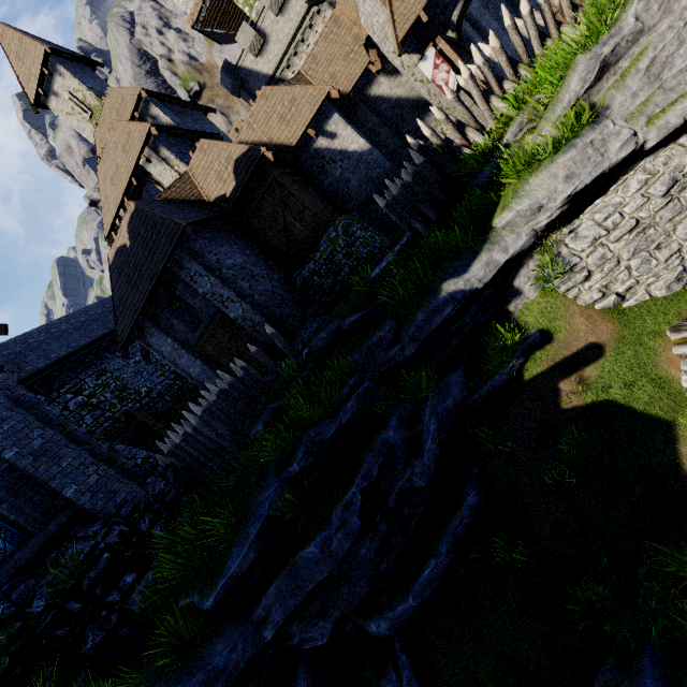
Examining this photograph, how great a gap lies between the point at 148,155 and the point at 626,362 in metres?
21.1

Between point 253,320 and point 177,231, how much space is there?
160 inches

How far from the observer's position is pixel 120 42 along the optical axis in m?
75.6

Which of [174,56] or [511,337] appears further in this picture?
[174,56]

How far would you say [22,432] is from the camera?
7.99 m

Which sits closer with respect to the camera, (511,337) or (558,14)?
(511,337)

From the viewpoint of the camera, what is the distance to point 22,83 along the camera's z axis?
22812 millimetres

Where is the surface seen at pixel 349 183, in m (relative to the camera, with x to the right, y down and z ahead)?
(0.28, -7.56, 16.19)

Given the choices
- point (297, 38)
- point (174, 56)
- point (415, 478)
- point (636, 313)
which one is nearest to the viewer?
point (415, 478)

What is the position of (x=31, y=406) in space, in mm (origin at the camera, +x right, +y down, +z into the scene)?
(-7816, 1574, 8609)

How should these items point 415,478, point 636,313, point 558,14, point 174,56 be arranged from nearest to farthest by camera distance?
point 415,478
point 636,313
point 558,14
point 174,56

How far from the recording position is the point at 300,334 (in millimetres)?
13320

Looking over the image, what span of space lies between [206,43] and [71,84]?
65049 millimetres

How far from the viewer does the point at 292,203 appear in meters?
14.1

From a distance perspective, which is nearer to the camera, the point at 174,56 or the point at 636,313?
the point at 636,313

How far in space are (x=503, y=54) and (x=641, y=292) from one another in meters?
7.03

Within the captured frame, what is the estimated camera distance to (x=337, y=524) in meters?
6.03

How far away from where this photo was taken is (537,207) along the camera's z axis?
25.4 ft

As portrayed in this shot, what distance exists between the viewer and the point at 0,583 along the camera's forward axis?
6.38m

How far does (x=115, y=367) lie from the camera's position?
24.2 m

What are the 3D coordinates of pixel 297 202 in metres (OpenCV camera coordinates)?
(-1.87, -5.78, 14.05)

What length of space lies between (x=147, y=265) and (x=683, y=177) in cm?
1595

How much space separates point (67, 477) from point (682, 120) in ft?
49.3
